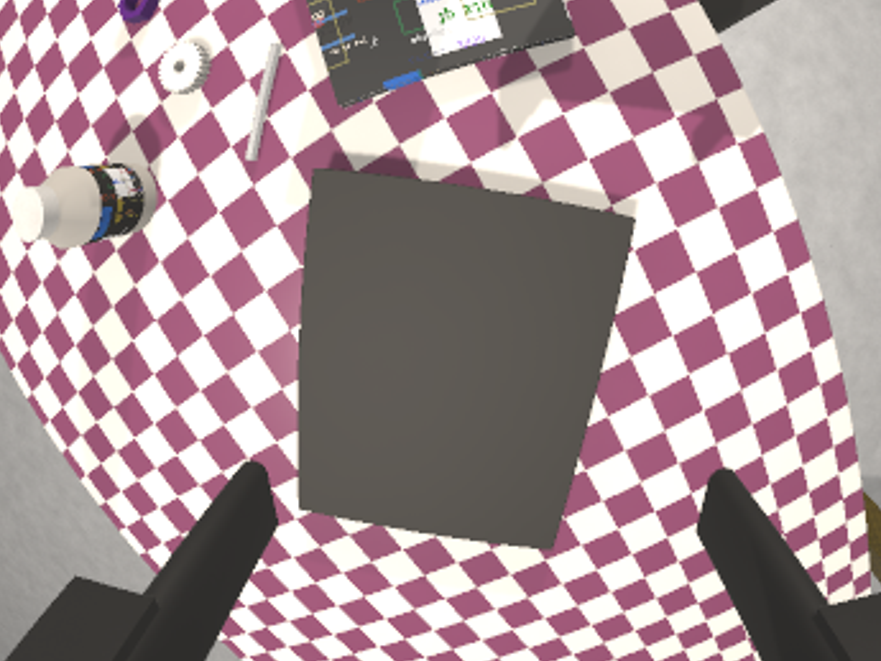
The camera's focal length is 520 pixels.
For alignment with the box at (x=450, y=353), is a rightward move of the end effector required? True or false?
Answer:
false
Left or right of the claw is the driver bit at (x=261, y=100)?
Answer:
left
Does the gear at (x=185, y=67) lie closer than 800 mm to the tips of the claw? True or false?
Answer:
true
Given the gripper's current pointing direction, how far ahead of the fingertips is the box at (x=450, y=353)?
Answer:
0.192 m
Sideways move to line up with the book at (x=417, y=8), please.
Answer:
0.041 m left
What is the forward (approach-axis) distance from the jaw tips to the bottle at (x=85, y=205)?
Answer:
0.148 m
